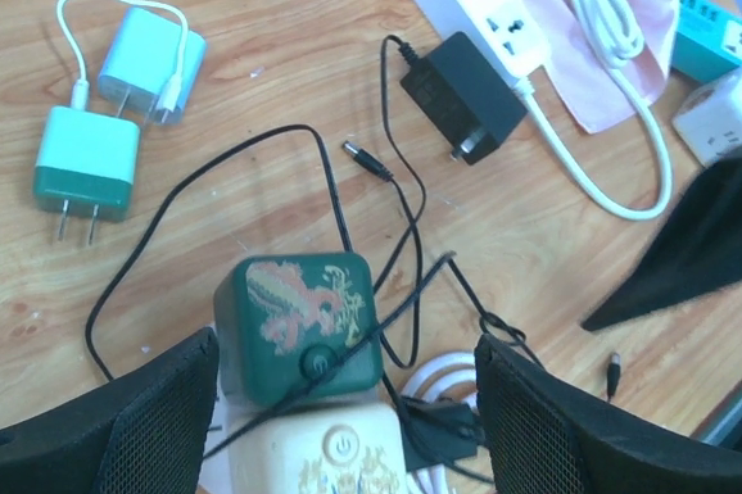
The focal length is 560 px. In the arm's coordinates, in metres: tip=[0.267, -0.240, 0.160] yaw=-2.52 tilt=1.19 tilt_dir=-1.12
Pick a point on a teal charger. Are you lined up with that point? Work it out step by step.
Teal charger: at (144, 53)
Where the gripper would land if lowered straight down: (282, 362)
Offset right in the image ≈ -0.064 m
Offset up in the image ≈ 0.151 m
Image right, in the arm's axes = (cos(yaw), sin(yaw)) = (cos(-2.52), sin(-2.52)) = (-0.813, -0.582)
Image up, in the arm's axes = (-sin(yaw), cos(yaw)) = (0.582, -0.813)
Move = offset right * image right + offset up * image up = -0.064 * (-0.813, -0.582) + 0.151 * (0.582, -0.813) = (0.140, -0.086) m
Goal = tip + move = (0.267, -0.240) + (0.140, -0.086) = (0.407, -0.326) m
Length of the move = sqrt(0.140^2 + (-0.086)^2) = 0.164 m
Lined up (within 0.02 m)? 0.164 >= 0.02, so no
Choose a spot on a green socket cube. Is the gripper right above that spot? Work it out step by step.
Green socket cube: at (295, 309)
Where the gripper would land if lowered straight down: (282, 362)
Offset right in the image ≈ 0.003 m
Offset up in the image ≈ 0.020 m
Image right, in the arm's axes = (cos(yaw), sin(yaw)) = (cos(-2.52), sin(-2.52)) = (-0.813, -0.582)
Image up, in the arm's axes = (-sin(yaw), cos(yaw)) = (0.582, -0.813)
Move = offset right * image right + offset up * image up = 0.003 * (-0.813, -0.582) + 0.020 * (0.582, -0.813) = (0.009, -0.018) m
Goal = tip + move = (0.267, -0.240) + (0.009, -0.018) = (0.276, -0.258) m
Length of the move = sqrt(0.009^2 + (-0.018)^2) = 0.02012 m
Lined up (within 0.02 m)? 0.02012 >= 0.02, so no
